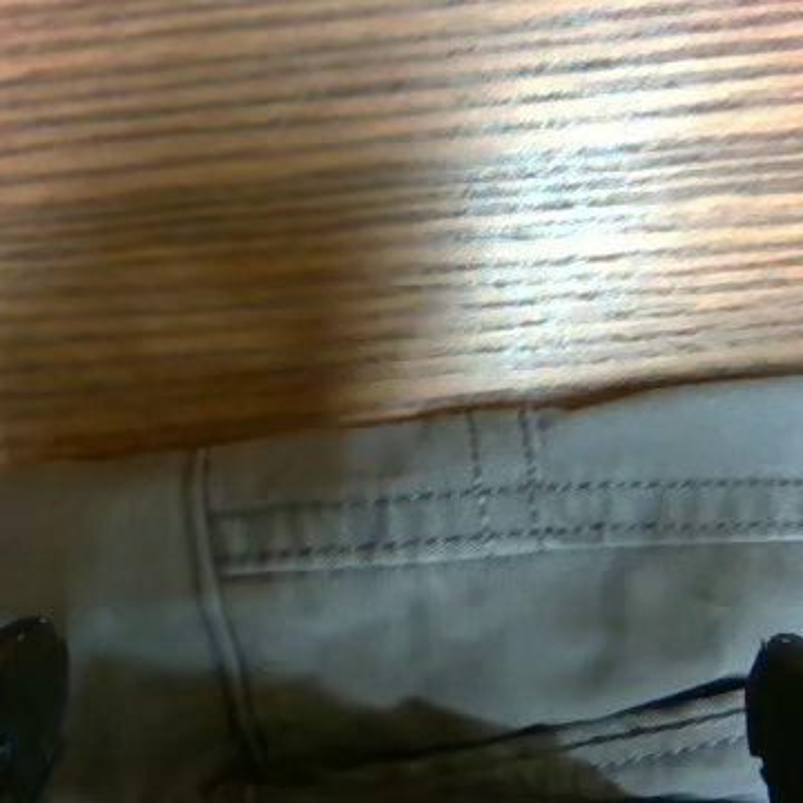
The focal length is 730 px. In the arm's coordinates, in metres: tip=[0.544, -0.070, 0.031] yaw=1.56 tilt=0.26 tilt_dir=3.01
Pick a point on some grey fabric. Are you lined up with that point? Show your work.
Grey fabric: at (447, 605)
Going straight down, the gripper lands at: (401, 569)
Gap right in the picture ≈ 0.008 m
Gap up in the picture ≈ -0.007 m
Picture right, in the arm's axes = (cos(yaw), sin(yaw)) = (cos(1.56), sin(1.56)) = (0.011, 1.000)
Picture up, in the arm's axes = (-sin(yaw), cos(yaw)) = (-1.000, 0.011)
Move = gap right · picture right + gap up · picture up = 0.008 · (0.011, 1.000) + (-0.007) · (-1.000, 0.011) = (0.007, 0.008) m
New position = tip + move = (0.544, -0.070) + (0.007, 0.008) = (0.551, -0.062) m
Length of the move = √(0.007² + 0.008²) = 0.011 m
Lined up (within 0.02 m)? 0.011 < 0.02, so yes
